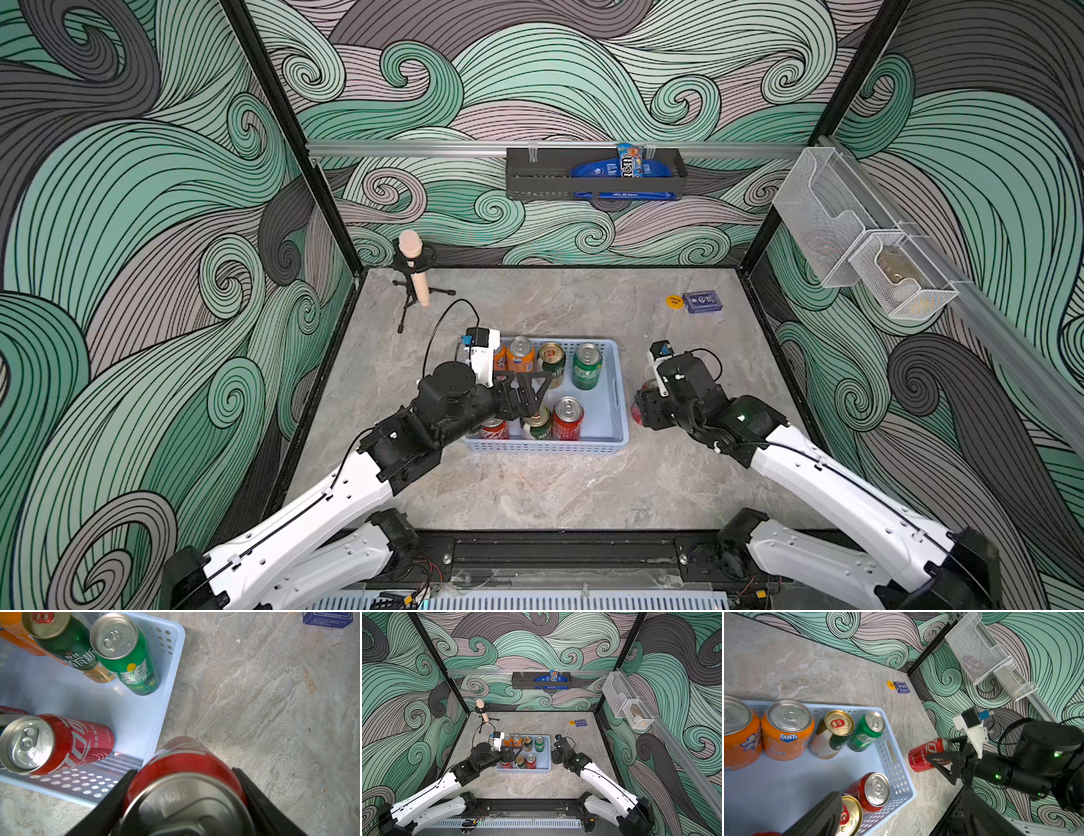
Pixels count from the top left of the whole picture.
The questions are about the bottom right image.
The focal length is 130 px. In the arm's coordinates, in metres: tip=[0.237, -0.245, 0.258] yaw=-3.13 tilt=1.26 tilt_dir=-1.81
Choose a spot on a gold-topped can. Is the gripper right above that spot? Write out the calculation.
Gold-topped can: pixel (848, 815)
Where the gripper would land: (823, 823)
Offset right in the picture ≈ 0.007 m
Offset up in the picture ≈ 0.003 m
Picture right, in the arm's axes = (cos(yaw), sin(yaw)) = (cos(-3.13), sin(-3.13)) = (-1.000, -0.012)
Picture up, in the arm's axes = (-sin(yaw), cos(yaw)) = (0.012, -1.000)
Move = offset right × picture right + offset up × picture up = 0.007 × (-1.000, -0.012) + 0.003 × (0.012, -1.000) = (-0.007, -0.003) m
Target = tip + move = (0.237, -0.245) + (-0.007, -0.003) = (0.230, -0.248) m
Distance to move = √((-0.007)² + (-0.003)²) = 0.008 m
Lined up (within 0.02 m)? 0.008 < 0.02, so yes
